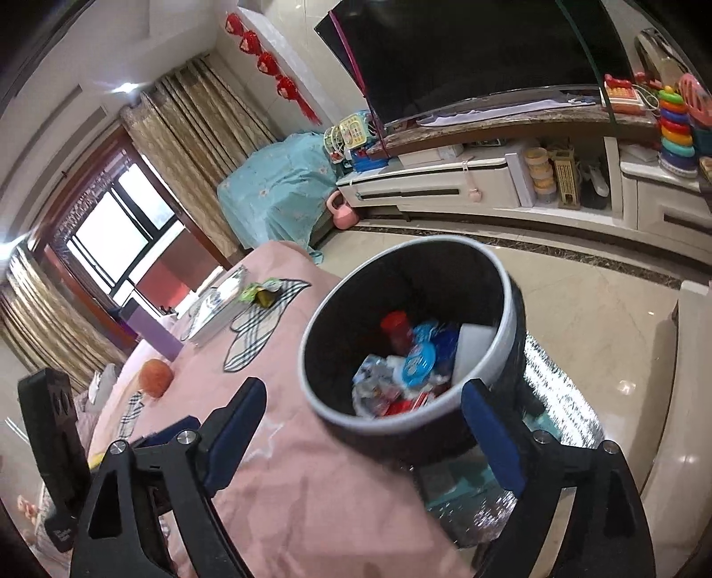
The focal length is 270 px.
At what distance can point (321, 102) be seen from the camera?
145.4cm

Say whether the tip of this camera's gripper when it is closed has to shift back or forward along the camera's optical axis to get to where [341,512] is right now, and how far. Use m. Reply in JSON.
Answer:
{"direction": "forward", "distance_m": 0.026}

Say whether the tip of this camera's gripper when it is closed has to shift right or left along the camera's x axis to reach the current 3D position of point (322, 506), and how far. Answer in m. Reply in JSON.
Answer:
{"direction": "left", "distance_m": 0.030}

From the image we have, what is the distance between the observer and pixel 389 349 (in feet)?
1.096

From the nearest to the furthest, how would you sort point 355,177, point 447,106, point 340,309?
point 340,309 → point 447,106 → point 355,177

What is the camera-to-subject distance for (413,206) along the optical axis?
1.293 metres

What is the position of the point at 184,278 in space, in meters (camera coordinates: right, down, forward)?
(-2.563, -0.397, 3.356)

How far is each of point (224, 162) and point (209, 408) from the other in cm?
249.0

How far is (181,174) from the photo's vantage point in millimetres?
1847

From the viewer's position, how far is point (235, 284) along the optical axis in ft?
1.846

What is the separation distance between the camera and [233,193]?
6.149 ft

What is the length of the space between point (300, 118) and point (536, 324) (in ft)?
7.259

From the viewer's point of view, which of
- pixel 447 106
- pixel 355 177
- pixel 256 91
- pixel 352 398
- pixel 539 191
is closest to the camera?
pixel 352 398

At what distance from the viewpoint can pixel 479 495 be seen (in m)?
0.274

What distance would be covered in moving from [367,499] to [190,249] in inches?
160.98

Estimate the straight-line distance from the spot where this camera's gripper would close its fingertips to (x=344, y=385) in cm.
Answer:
15.5

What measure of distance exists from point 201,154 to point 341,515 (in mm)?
2722

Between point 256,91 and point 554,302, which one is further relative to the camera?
point 256,91

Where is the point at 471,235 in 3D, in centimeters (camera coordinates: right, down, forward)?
(46.6, -29.6, 107.5)

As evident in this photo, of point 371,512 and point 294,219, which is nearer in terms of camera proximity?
point 371,512

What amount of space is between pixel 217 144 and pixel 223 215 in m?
0.701

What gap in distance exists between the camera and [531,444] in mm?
65

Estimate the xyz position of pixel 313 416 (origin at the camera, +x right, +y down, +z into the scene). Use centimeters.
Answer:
(-4.2, 9.7, 22.3)

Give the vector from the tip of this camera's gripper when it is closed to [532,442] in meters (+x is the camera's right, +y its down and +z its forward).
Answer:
(0.052, 0.006, -0.064)

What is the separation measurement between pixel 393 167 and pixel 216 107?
78.72 inches

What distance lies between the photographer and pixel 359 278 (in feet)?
1.027

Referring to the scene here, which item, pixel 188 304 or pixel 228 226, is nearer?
pixel 228 226
